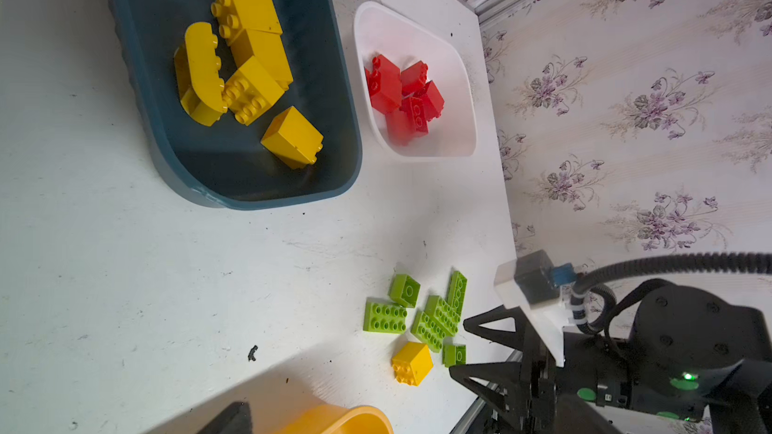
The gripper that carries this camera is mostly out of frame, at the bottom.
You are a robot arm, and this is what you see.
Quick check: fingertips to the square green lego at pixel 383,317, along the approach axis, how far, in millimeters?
237 millimeters
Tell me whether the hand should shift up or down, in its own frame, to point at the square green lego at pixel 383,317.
down
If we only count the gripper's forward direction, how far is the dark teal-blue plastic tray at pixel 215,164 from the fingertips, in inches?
7.7 inches
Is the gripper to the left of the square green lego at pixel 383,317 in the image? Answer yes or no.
no
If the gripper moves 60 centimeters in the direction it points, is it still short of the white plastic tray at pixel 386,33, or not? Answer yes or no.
no
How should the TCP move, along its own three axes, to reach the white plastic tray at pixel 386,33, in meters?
0.027 meters to the left, 0.123 meters up, 0.395 meters forward
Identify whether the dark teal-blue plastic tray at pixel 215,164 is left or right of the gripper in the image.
left
